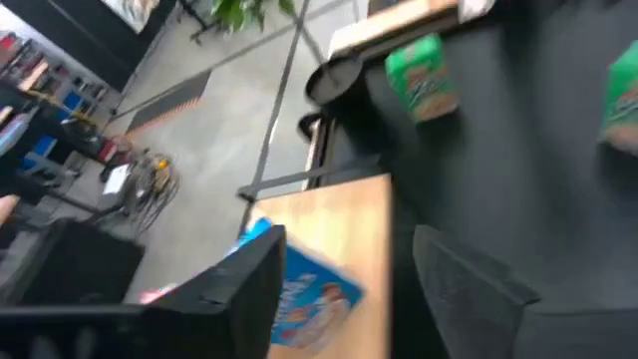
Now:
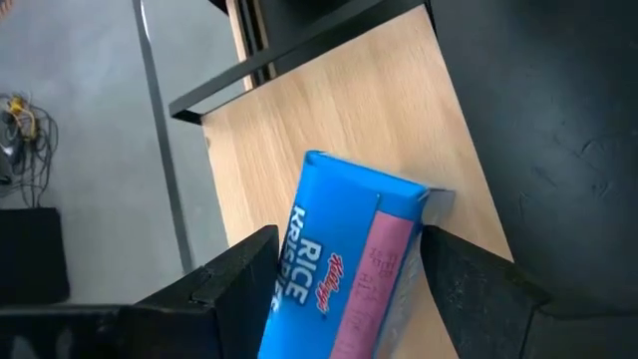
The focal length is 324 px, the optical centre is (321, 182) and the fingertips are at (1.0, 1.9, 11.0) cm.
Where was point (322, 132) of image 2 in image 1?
[314, 232]
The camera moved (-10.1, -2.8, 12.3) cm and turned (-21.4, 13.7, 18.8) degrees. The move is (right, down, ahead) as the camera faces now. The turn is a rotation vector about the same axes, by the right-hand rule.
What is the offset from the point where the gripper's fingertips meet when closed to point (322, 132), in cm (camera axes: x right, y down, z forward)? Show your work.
Same point in image 1: (314, 232)
Lens distortion: small
Corrected for the turn = (314, 232) rotated by (21.4, -13.7, -18.8) degrees = (232, 124)
Shift in x = 232 − 322 = -90 px
Pixels from centre = 232 − 321 = -89 px
Depth = (focal length × move right − pixels from centre × move ahead) / shift = (324 × (-10.1) − (-89) × 12.3) / (-90) = (-3272.4 − (-1094.7)) / (-90) = -2177.7 / (-90) = 24.2 cm
Right of the camera = (x − centre x) × depth / focal length = (322 − 321) × 24.2 / 324 = 0.1 cm
Down from the camera = (y − centre y) × depth / focal length = (132 − 182) × 24.2 / 324 = -3.7 cm
Offset = (right, down, depth) − fingertips = (0.1, -3.7, 24.2) − (1.0, 1.9, 11.0) = (-0.9, -5.6, 13.2) cm
Between the fingers? no
